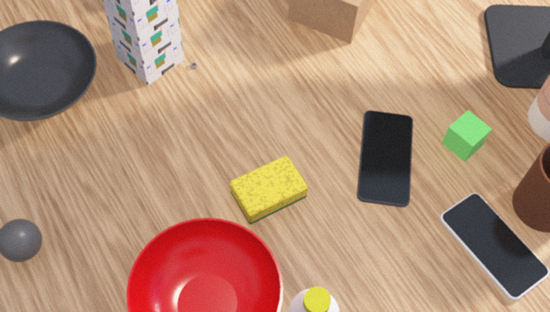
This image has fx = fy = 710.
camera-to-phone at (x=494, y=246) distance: 97.2 cm
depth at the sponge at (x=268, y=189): 97.9 cm
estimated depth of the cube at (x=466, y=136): 101.9 cm
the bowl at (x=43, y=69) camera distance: 110.2 cm
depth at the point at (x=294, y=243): 97.3 cm
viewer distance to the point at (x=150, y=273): 91.5 cm
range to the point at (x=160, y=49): 105.8 cm
